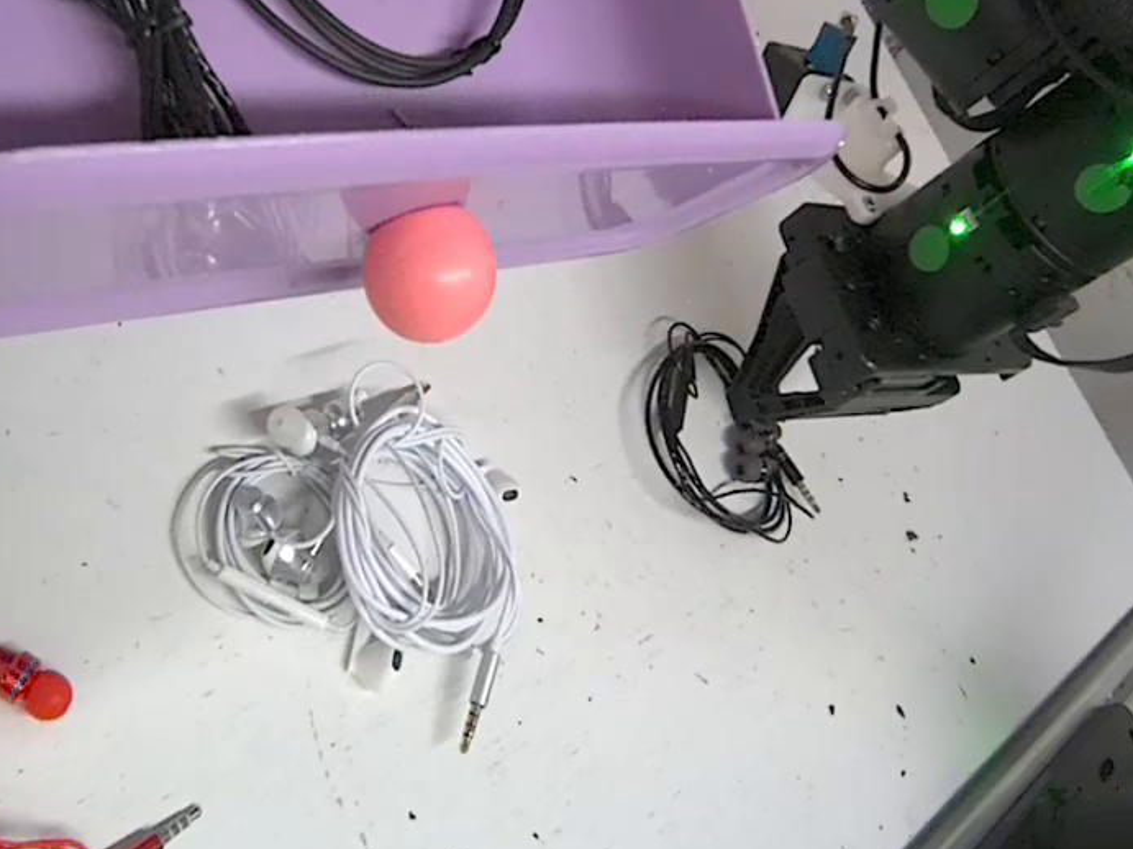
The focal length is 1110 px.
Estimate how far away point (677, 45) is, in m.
0.264
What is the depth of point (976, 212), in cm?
37.0
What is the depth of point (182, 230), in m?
0.154
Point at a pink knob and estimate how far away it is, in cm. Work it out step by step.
Position in the image: (430, 269)
Opposite edges: (367, 294), (496, 257)
Apparent span = sqrt((496 - 367)^2 + (294 - 257)^2) = 134 px
Actual span ≈ 2.3 cm
Distance = focal length * actual span / apparent span = 1110 * 2.3 / 134 = 19.1 cm
